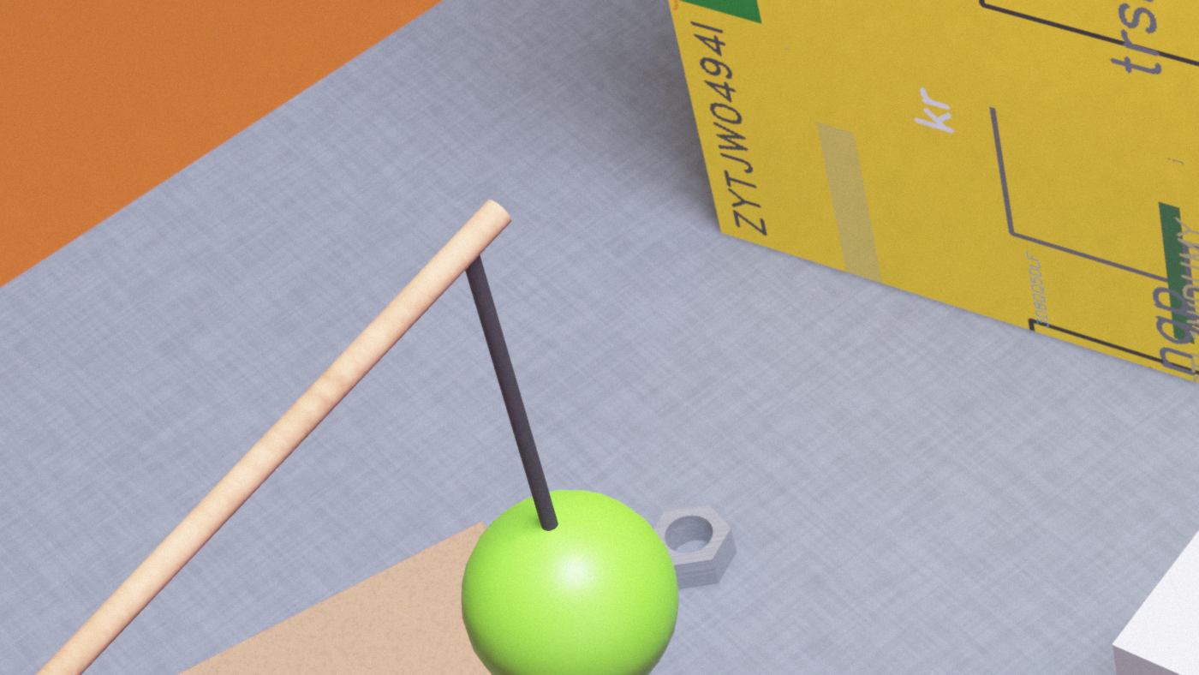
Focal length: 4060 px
**Question:** Has the point at <1158, 46> got more than 15 inches of space between it and the camera?
**Answer:** yes

**Question:** Tell which is farther away: the ball at <570, 590> or the nut at <697, 528>.
**Answer:** nut

**Question:** What's the camera's distance to the point at <688, 44>? I need it in inches. Just the number.
**Answer:** 42.7

**Question:** So how far is the point at <935, 283> from the ball at <570, 590>? I need it in inches. Just the number.
**Answer:** 15.5

**Question:** Judging by depth only, is the point at <29, 277> nearer to the viewer than the point at <1186, 20>?
**Answer:** no

**Question:** Report the depth value at the point at <935, 283>. I need it in inches. Just the number.
**Answer:** 43.3

**Question:** How far into the scene is the point at <1014, 98>, counting from the camera? I need it in inches. Just the number.
**Answer:** 40.4

**Question:** What's the z-distance of the point at <1167, 144> from the camera? I need it in inches. Just the number.
**Answer:** 39.6

